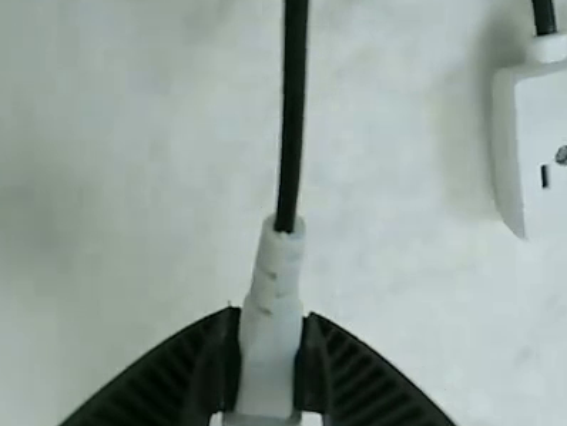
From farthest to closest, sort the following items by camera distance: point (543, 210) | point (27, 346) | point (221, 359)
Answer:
point (27, 346) > point (543, 210) > point (221, 359)

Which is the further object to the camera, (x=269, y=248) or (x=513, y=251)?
(x=513, y=251)

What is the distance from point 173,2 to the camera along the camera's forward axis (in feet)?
0.625

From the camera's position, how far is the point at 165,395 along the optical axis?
10.5 centimetres

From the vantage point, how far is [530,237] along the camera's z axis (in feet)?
0.615

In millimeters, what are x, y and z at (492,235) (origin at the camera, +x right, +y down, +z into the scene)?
(68, 8, 213)

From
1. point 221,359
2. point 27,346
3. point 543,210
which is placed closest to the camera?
point 221,359

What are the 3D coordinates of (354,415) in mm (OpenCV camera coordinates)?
(11, 32, 102)

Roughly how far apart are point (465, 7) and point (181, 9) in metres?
0.081

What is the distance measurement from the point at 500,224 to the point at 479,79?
1.88 inches

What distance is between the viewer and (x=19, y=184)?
0.687 ft

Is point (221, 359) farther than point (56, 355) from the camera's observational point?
No

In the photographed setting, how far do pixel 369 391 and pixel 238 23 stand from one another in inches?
4.84

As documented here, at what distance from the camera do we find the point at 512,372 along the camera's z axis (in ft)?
0.754

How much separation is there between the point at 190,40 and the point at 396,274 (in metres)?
0.100

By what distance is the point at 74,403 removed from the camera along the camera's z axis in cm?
23.8

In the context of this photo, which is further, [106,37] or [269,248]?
[106,37]

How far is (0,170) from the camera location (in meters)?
0.208

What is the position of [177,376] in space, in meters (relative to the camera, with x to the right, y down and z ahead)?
(-0.018, 0.028, 0.110)

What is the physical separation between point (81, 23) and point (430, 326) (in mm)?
149

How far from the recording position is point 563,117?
0.177 m

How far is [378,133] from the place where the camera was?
0.202 meters

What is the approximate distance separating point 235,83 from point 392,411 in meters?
0.123
